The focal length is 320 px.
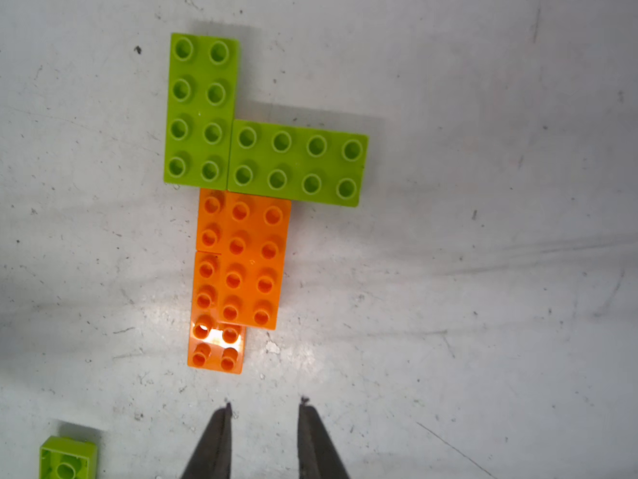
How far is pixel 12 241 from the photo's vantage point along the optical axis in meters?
0.165

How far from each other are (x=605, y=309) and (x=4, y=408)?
36.4cm

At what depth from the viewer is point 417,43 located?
0.172m

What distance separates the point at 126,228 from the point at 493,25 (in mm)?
214

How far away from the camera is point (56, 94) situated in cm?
15.6

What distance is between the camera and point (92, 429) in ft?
0.615

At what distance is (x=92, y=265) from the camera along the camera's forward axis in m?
0.172

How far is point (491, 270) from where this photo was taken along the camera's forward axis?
0.194 m

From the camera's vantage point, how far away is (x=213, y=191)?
16.3cm

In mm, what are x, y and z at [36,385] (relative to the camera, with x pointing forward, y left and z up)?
(180, 179, -87)

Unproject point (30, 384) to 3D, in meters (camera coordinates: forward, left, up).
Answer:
(0.179, 0.183, -0.086)

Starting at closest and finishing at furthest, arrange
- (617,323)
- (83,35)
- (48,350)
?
(83,35), (48,350), (617,323)

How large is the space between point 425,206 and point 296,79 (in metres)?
0.092

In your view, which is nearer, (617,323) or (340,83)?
(340,83)

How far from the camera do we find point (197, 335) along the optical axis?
170 millimetres

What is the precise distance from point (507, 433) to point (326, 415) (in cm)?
10.6

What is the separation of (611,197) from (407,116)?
0.112 metres

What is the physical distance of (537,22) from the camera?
177mm

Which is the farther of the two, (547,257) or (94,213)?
(547,257)

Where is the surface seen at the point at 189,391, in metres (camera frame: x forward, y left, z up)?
(0.190, 0.080, -0.087)

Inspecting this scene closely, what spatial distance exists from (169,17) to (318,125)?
0.093m

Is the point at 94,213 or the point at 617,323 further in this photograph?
the point at 617,323

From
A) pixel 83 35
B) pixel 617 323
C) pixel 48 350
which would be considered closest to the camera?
pixel 83 35
